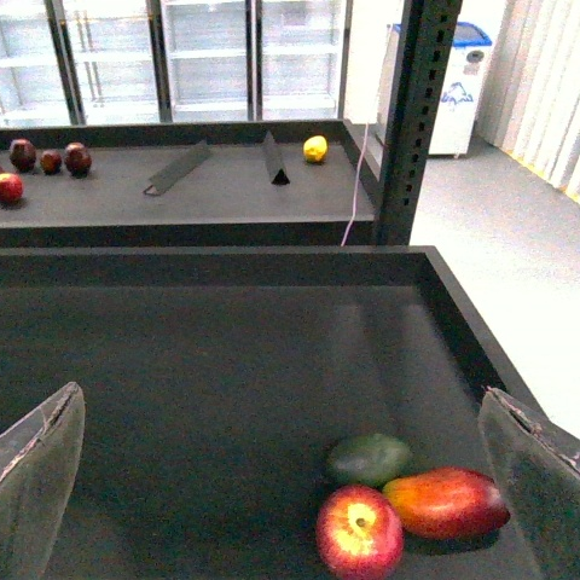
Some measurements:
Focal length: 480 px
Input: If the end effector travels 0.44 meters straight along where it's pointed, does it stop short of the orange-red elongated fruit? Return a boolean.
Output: false
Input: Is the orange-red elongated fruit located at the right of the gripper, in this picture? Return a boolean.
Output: true
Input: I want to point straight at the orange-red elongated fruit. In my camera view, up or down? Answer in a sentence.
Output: Camera frame says down.
